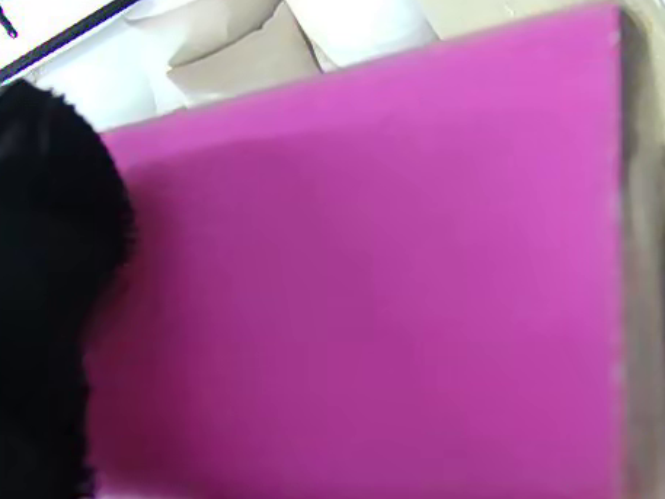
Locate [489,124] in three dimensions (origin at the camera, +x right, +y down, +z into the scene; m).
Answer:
(0.016, -0.013, 0.084)

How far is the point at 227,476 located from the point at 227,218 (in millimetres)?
30

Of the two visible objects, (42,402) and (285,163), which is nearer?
(42,402)

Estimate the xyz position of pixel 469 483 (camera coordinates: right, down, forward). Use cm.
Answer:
(1.2, 2.1, 7.1)

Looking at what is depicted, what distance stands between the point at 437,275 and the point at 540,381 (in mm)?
15

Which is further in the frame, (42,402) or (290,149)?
(290,149)

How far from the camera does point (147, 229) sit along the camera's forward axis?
9.7 centimetres

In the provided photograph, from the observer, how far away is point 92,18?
105.7 cm

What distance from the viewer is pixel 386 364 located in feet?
0.258

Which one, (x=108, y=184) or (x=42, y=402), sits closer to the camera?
(x=42, y=402)

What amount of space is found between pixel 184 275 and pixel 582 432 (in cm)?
4.8

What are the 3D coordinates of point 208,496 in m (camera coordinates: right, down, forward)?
(-0.013, 0.026, 0.082)

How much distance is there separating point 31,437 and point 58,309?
13 mm

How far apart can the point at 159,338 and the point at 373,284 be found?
0.086 ft

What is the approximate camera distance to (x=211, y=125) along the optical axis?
0.101 metres

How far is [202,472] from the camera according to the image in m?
0.082

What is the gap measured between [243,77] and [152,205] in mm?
912

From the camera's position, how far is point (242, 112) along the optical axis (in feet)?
0.330

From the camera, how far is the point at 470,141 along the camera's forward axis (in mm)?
84

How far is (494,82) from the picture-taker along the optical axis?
0.086 metres

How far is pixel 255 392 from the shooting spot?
0.083m
